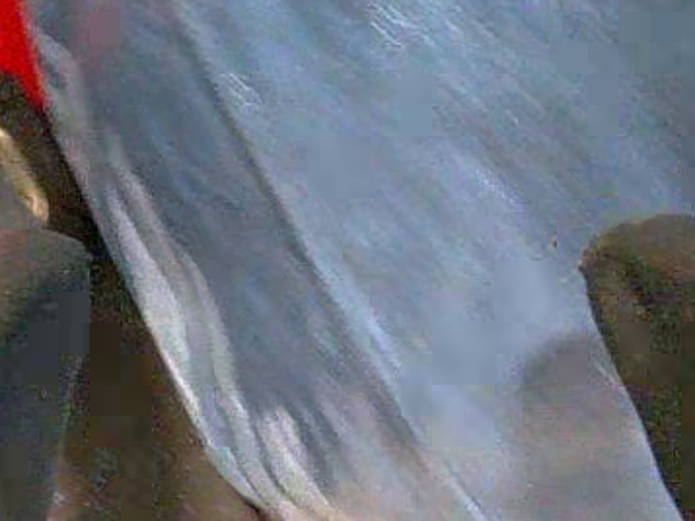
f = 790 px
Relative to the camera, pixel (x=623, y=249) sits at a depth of 10.0 cm.
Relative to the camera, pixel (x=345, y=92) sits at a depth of 15.2 cm.
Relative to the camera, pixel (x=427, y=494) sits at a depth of 21.0 cm.
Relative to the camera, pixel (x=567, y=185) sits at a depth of 13.6 cm.
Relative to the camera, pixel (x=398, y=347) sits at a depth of 18.0 cm.
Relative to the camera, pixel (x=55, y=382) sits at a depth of 8.0 cm.
